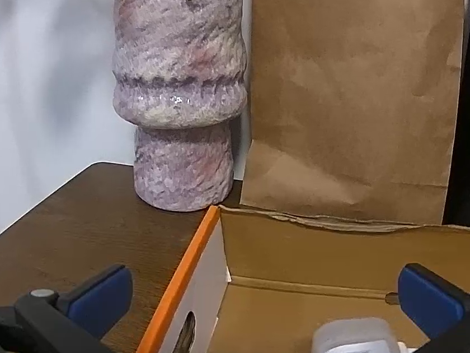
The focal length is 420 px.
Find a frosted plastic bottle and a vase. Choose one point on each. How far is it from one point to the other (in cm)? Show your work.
Frosted plastic bottle: at (351, 350), depth: about 17.9 cm
Vase: at (179, 59), depth: about 34.0 cm
Difference across the image: about 20.8 cm
Depth difference = 34.0 - 17.9 = 16.1 cm
Total distance = sqrt(difference across the image^2 + depth difference^2) = sqrt(20.8^2 + 16.1^2) = 26.3 cm
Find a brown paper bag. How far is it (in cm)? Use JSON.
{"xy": [357, 32], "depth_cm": 35.7}
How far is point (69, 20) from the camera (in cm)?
48.5
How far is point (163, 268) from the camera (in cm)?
33.4
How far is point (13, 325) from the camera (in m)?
0.078
